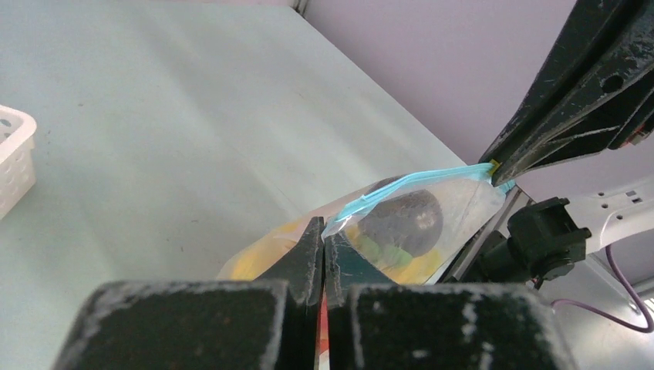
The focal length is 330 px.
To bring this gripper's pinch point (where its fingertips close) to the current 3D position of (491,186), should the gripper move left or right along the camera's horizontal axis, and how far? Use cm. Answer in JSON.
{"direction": "right", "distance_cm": 11.1}

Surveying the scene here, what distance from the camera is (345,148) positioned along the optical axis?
0.571 metres

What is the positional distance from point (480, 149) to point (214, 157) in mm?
592

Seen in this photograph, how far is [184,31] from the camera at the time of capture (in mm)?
594

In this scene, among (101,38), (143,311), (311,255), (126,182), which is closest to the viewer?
(143,311)

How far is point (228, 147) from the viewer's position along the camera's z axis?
0.458 m

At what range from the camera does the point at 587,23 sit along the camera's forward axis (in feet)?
0.578

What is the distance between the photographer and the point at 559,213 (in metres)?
0.414

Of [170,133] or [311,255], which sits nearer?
[311,255]

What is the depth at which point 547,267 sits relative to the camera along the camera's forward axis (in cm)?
40.9

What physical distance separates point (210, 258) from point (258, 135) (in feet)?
0.712

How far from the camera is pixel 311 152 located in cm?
52.5

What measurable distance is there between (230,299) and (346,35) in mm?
932

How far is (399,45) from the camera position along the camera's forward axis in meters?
0.791

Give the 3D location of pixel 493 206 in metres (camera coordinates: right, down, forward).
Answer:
(0.119, 0.015, 0.240)

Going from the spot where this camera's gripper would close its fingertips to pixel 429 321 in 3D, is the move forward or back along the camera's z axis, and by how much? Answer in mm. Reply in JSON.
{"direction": "back", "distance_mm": 118}

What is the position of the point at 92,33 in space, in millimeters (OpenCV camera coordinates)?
(-355, -227, 491)

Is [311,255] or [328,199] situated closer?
[311,255]

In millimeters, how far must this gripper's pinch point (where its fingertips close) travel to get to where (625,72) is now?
170

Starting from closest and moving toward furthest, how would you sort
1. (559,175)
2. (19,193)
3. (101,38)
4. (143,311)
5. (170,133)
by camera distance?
(143,311) < (19,193) < (170,133) < (101,38) < (559,175)

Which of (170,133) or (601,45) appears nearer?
(601,45)

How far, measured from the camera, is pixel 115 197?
1.140 feet

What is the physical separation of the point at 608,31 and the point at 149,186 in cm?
41.0

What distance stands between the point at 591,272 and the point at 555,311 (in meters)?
0.196

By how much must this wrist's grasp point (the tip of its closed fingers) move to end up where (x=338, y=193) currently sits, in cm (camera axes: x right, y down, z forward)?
(1.4, -0.7, 34.4)

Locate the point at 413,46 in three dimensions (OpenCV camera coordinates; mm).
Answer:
(197, -324, 771)

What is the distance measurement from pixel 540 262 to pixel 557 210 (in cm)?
7.0
